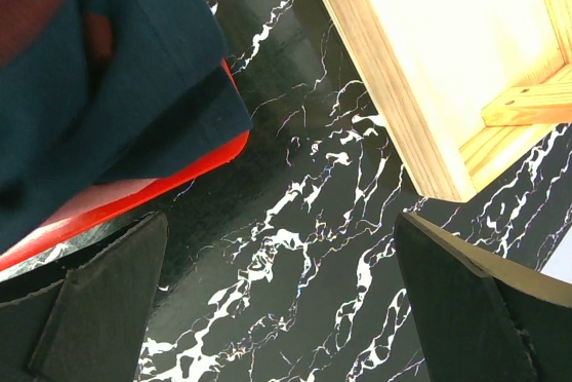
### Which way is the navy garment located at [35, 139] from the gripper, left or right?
Left

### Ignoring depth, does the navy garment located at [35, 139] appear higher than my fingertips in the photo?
Yes

